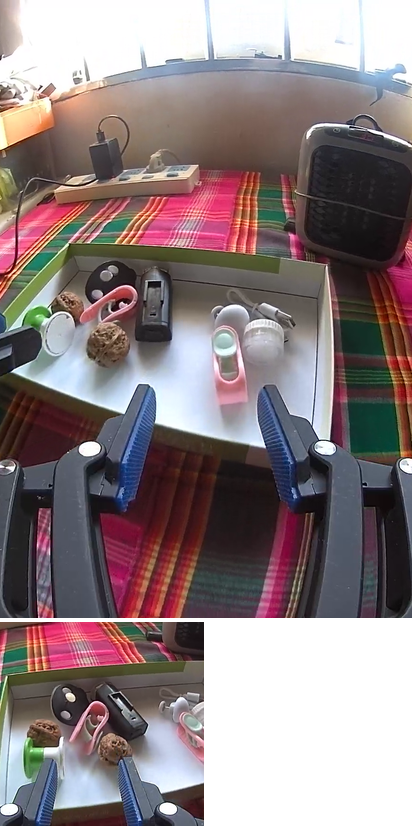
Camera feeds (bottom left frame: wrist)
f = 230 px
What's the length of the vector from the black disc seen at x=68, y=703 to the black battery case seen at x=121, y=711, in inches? Looks like 2.0 in.
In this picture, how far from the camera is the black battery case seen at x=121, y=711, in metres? Roughly 0.214 m from the viewpoint.
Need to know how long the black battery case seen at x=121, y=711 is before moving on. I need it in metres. Somewhere around 0.065 m.
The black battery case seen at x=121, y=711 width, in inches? About 1.1 in.
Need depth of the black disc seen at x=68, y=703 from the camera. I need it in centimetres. It's 21.9 cm away.
